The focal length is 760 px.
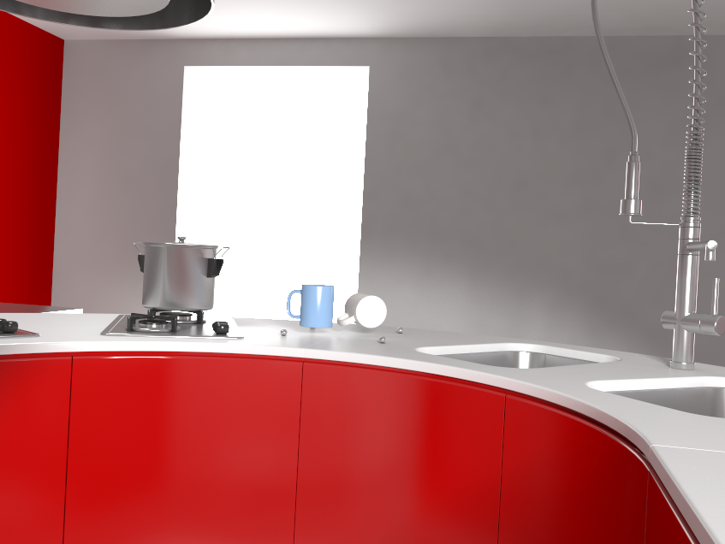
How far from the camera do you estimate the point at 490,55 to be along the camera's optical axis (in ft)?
16.8

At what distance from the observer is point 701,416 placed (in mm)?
1050

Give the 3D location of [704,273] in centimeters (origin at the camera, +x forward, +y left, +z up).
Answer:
(485, -219, -1)

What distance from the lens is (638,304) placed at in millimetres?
4941

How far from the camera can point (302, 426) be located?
5.16 feet

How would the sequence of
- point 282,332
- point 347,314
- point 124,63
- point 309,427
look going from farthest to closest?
point 124,63, point 347,314, point 282,332, point 309,427

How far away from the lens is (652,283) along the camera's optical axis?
4920 millimetres

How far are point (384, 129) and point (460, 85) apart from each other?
23.7 inches

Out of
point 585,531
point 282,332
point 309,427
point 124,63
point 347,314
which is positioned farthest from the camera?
point 124,63

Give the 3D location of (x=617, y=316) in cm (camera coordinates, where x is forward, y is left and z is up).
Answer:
(497, -167, -29)

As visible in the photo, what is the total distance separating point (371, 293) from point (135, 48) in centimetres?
257

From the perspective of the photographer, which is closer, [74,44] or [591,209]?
[591,209]

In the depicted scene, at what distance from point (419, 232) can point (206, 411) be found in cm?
377

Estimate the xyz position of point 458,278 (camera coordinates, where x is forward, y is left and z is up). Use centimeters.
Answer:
(519, -66, -4)

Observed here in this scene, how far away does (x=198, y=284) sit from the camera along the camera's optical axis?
1888 millimetres

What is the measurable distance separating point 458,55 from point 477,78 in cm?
21

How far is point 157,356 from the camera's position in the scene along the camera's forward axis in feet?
5.12

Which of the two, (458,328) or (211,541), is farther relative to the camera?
(458,328)

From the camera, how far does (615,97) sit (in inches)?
195

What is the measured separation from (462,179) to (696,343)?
1.85m

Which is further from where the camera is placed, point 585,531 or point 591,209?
point 591,209

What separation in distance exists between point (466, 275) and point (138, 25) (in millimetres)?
3474

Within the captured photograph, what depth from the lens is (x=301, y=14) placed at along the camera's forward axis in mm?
4866
